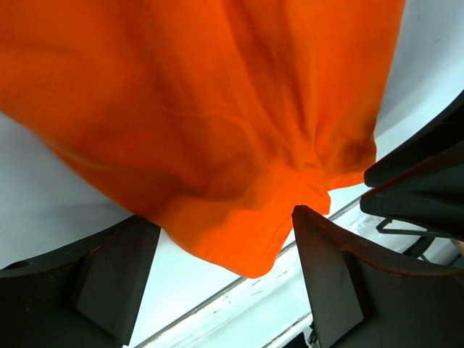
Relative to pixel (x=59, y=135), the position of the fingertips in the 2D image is lower.
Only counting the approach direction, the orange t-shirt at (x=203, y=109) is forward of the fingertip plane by 10 millimetres.
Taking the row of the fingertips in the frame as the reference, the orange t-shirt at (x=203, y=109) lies above it.
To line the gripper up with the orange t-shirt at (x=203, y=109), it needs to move 6 millimetres to the left.
